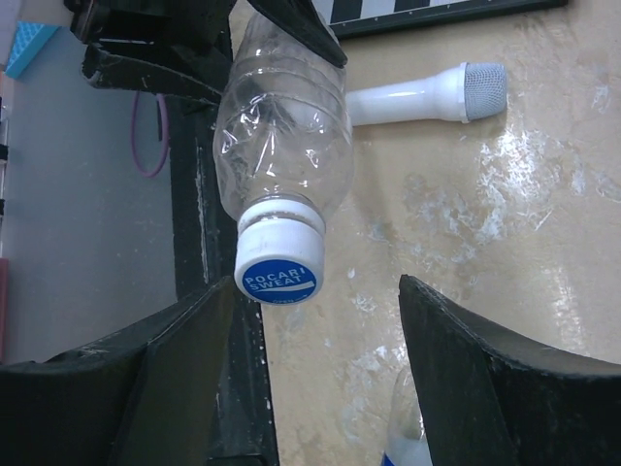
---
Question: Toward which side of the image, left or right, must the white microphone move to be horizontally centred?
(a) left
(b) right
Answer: (a)

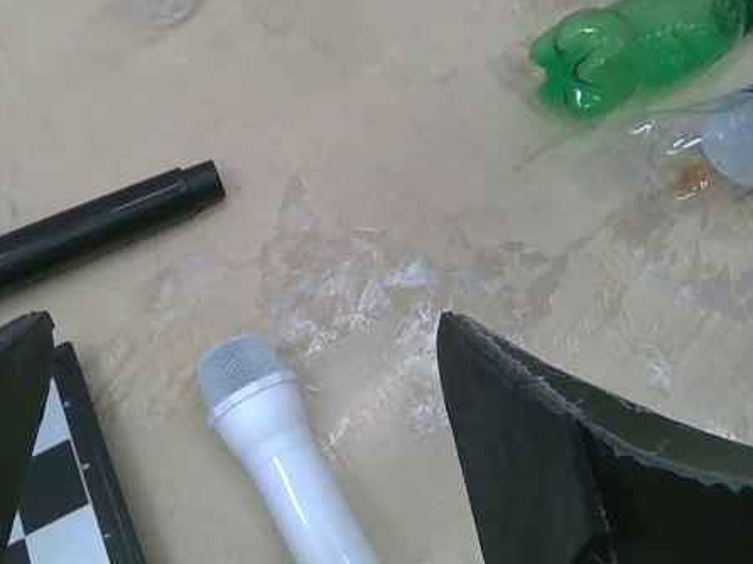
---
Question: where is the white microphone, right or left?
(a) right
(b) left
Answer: (b)

